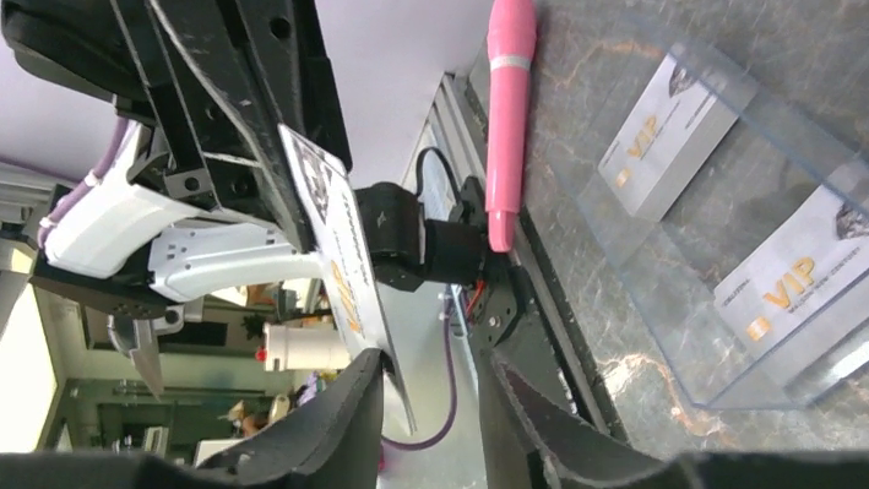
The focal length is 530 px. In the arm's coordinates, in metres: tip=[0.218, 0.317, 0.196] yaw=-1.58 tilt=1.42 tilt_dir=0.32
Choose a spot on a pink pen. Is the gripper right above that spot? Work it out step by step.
Pink pen: pixel (516, 55)
Where the gripper would land: (840, 394)
Offset right in the picture: about -0.186 m
Offset up in the picture: about 0.330 m
Picture right, in the arm's axes = (cos(yaw), sin(yaw)) = (cos(-1.58), sin(-1.58)) = (-0.009, -1.000)
Picture up, in the arm's axes = (-sin(yaw), cos(yaw)) = (1.000, -0.009)
Move = offset right * picture right + offset up * picture up = -0.186 * (-0.009, -1.000) + 0.330 * (1.000, -0.009) = (0.332, 0.183) m
New position = tip + move = (0.218, 0.317) + (0.332, 0.183) = (0.550, 0.500) m
Distance to move = sqrt(0.332^2 + 0.183^2) = 0.379 m
Lined up (within 0.02 m)? 0.379 >= 0.02, so no
